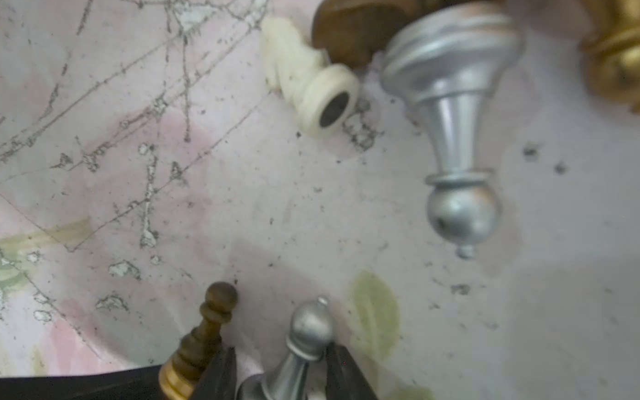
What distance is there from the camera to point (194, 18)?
0.092 meters

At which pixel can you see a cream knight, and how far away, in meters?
(305, 74), 0.074 meters

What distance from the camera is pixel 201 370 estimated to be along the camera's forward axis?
0.327ft

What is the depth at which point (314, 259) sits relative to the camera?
9.6 cm

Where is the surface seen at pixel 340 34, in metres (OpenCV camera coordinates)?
(0.004, -0.035, 0.070)

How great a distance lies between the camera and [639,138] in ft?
0.235

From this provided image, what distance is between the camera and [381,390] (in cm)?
9.8

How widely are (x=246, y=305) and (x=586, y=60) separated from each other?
0.105 meters

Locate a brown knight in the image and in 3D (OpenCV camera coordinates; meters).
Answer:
(365, 16), at (0.009, -0.036, 0.067)

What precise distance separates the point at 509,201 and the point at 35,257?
0.199 metres

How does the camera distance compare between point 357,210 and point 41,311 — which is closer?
point 357,210

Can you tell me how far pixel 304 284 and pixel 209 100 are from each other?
0.208ft

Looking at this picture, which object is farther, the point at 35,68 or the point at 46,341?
the point at 46,341

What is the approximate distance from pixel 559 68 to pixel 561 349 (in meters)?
0.060

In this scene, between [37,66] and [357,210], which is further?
[37,66]

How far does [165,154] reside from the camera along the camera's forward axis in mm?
105

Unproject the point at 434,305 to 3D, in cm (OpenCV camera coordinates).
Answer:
(3.0, 2.6, 8.9)

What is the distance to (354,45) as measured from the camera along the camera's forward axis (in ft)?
0.234

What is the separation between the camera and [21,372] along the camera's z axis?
16.0cm
